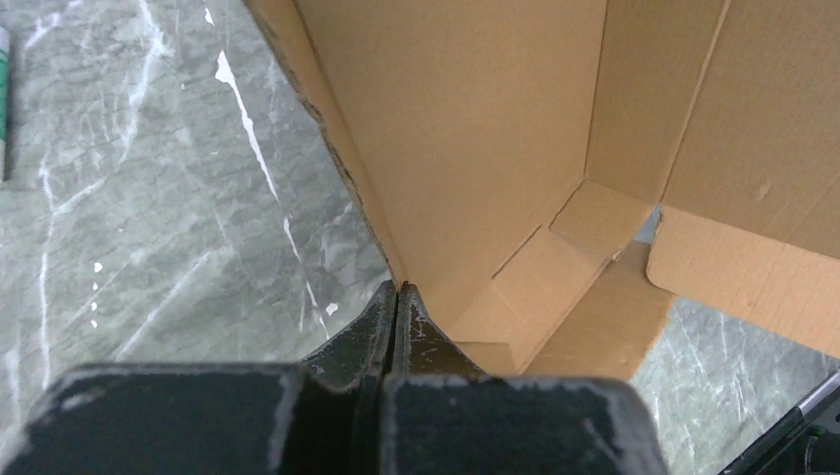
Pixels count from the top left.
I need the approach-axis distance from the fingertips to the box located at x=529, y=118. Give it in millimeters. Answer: ~116 millimeters
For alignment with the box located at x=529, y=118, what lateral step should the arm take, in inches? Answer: right 2.5 inches
